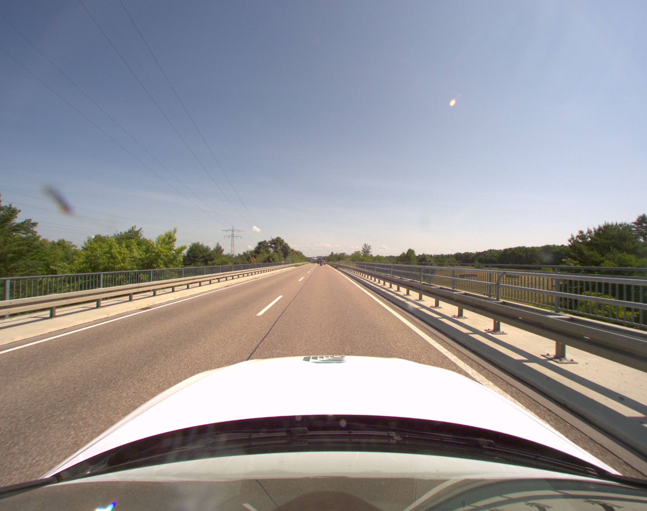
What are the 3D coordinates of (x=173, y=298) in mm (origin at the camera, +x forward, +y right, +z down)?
(10407, -6094, 1724)

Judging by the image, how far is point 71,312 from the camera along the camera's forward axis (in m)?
7.22

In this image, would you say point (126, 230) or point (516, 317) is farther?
point (126, 230)

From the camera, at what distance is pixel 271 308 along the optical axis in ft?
26.8

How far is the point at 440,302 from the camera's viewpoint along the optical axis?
27.0 feet

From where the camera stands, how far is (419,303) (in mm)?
8198

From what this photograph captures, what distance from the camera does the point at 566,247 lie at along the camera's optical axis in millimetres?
39262

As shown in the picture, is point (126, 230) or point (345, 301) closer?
point (345, 301)

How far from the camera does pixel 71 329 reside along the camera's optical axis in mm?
5910

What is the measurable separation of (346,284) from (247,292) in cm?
590

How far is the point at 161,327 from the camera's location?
19.6ft

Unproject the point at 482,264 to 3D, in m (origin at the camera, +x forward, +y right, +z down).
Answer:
(9.73, 5.92, 0.32)

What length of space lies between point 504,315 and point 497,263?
557cm

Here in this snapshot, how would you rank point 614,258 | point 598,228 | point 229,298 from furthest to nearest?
point 598,228 > point 614,258 > point 229,298

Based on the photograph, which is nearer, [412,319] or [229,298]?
[412,319]

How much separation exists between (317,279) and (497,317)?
51.3 feet

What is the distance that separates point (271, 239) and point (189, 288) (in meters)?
56.0

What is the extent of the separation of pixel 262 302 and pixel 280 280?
33.4 feet

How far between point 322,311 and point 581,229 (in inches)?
1898

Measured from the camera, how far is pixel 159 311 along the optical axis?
7824mm

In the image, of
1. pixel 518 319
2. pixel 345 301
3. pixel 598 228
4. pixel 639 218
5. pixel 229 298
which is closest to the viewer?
pixel 518 319

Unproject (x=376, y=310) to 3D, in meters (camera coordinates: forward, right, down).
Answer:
(7.53, 1.52, 1.59)

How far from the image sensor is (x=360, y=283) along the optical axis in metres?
15.8
